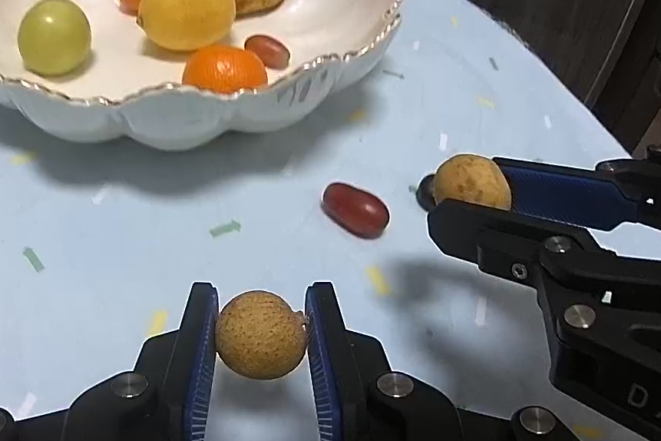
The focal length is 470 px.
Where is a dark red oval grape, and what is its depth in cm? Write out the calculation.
Pixel: (355, 210)
Edges: (322, 192), (386, 227)
Apparent size = √((386 − 322)² + (227 − 192)²) = 73 px
Actual size ≈ 3.4 cm
Distance = focal length × actual size ÷ apparent size = 470 × 3.4 ÷ 73 = 21.9 cm
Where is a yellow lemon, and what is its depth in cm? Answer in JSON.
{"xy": [188, 10], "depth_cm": 26.8}
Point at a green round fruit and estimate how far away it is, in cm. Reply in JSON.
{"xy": [54, 37], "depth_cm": 25.1}
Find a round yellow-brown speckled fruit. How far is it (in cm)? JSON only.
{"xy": [472, 183], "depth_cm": 13.7}
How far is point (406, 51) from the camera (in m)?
0.337
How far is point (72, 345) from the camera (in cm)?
16.7
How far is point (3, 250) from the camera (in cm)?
19.3
